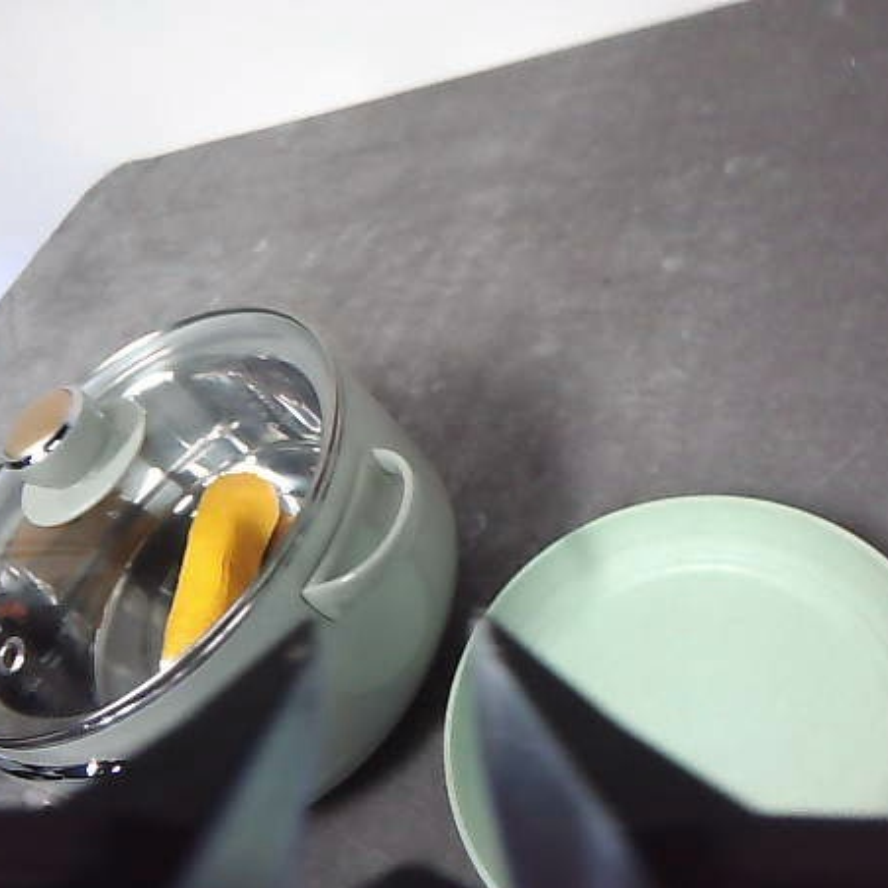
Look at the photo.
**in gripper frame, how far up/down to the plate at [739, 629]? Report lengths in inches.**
5.0 down

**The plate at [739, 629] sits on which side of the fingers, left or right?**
right

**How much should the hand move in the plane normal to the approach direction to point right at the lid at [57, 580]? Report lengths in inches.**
7.5 left and 6.5 down

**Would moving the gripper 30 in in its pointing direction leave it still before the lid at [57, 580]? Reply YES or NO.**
NO

